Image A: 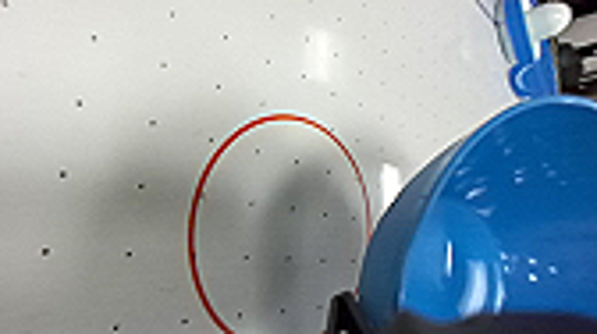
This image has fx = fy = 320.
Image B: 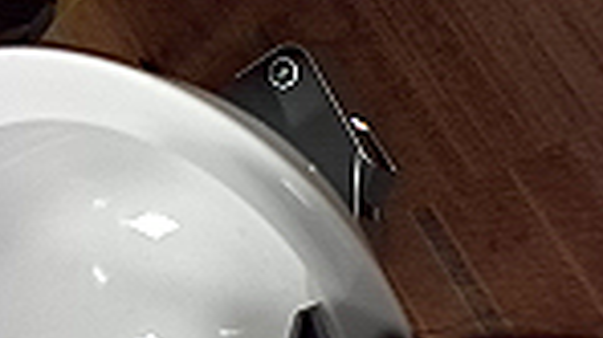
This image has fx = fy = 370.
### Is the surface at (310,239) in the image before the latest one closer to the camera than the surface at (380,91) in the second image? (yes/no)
yes

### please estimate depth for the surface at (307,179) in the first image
0.18 m

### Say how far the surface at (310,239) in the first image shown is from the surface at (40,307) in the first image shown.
0.12 m

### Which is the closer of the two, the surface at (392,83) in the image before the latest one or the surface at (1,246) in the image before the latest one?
the surface at (1,246) in the image before the latest one

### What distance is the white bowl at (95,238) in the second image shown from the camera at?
0.17 m

